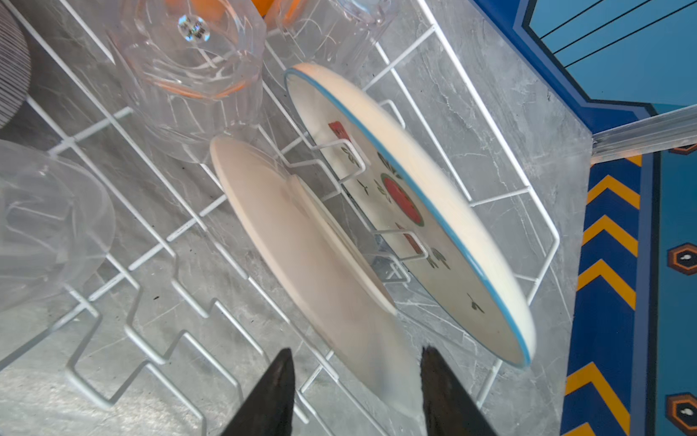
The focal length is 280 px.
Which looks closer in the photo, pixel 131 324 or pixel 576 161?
pixel 131 324

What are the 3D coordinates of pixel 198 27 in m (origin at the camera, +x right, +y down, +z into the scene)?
(-0.072, -0.086, 0.134)

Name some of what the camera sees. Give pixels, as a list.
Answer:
- watermelon plate (400,200)
- cream-backed plate (305,240)

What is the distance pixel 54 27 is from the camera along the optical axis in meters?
0.197

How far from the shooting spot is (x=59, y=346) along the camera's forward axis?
19.3cm

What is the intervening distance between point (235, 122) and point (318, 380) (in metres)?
0.216

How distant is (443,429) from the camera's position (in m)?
0.075

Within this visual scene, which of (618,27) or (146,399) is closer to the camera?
(146,399)

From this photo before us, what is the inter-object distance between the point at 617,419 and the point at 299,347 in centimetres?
48.8

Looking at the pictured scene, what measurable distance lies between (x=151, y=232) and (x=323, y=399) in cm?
19.4

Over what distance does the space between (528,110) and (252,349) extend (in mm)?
489

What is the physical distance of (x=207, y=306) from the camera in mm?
228

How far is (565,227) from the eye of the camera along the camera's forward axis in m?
0.454

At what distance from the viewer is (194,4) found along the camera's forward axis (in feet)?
0.438

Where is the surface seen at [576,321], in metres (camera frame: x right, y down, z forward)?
(0.404, 0.171, 0.498)

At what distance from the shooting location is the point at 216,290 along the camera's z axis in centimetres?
23.2

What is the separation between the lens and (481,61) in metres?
0.393

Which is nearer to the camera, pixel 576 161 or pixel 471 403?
pixel 471 403
